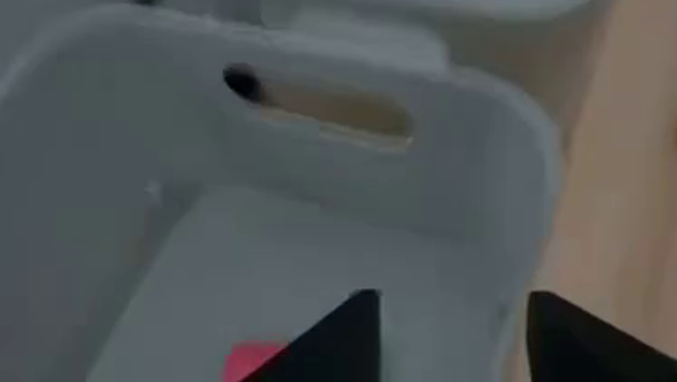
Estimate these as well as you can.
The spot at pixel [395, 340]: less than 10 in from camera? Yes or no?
yes
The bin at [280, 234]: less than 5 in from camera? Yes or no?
no
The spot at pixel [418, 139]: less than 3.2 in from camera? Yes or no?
no
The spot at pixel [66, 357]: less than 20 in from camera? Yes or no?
yes
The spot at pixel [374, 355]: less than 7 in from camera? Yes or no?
yes
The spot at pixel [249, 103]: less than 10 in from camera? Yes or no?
yes
